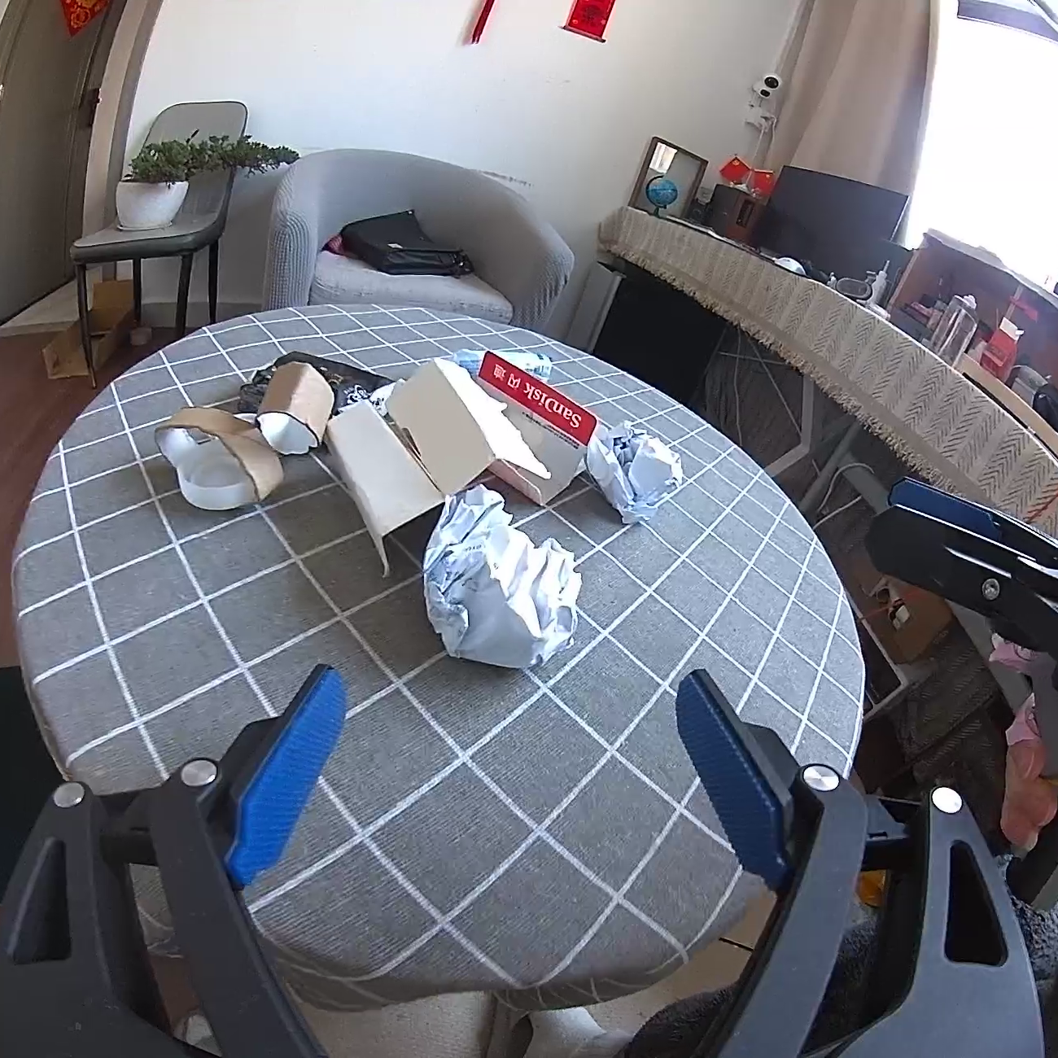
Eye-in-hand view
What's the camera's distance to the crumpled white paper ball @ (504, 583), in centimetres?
Looks like 15.3 centimetres.

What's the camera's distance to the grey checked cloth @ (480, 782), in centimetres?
Looks like 13.6 centimetres.

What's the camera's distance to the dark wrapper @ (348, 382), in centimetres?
Looks like 25.4 centimetres.

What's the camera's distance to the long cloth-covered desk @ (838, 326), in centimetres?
Looks like 72.2 centimetres.

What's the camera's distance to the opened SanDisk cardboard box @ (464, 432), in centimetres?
Looks like 17.9 centimetres.

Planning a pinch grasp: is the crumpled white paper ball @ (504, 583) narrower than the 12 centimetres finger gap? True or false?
True.

